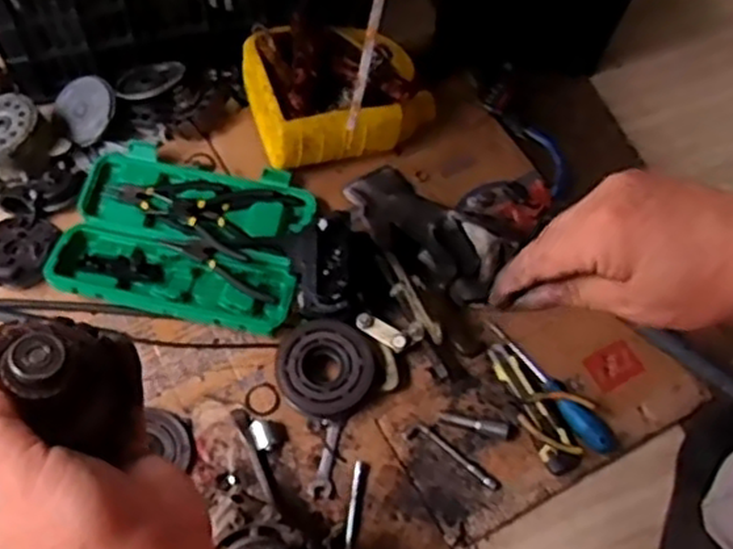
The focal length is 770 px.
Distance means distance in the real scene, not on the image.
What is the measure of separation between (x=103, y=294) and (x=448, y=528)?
0.48 m

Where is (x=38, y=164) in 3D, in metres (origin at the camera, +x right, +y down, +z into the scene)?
(-0.428, -0.144, 0.978)

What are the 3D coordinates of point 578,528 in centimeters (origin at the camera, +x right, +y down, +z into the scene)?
(23.6, 28.4, 86.4)

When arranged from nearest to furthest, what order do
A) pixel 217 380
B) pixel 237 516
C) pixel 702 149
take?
pixel 237 516, pixel 217 380, pixel 702 149

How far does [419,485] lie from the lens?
2.834 feet

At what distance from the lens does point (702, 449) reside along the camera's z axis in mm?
859

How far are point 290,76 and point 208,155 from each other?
0.528ft

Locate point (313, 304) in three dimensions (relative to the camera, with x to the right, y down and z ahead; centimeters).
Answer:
(-6.3, 3.5, 89.3)

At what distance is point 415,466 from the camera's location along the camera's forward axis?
0.87 metres

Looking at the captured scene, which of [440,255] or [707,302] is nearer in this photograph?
[707,302]

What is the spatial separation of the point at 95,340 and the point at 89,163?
729mm

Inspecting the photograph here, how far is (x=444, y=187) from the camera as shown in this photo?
1.05 meters

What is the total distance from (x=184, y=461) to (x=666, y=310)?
60.9 cm

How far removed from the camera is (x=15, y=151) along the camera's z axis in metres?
0.95

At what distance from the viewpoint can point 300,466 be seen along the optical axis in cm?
85.6

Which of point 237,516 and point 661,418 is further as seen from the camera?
point 661,418

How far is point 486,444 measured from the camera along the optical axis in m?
0.89

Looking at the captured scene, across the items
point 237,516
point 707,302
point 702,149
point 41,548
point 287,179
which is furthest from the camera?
point 702,149

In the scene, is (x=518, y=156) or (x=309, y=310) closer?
(x=309, y=310)

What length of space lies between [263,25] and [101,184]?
30.6 centimetres

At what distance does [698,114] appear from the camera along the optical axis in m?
1.19

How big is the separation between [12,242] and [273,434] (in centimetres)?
41.4

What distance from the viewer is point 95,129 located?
100.5 centimetres
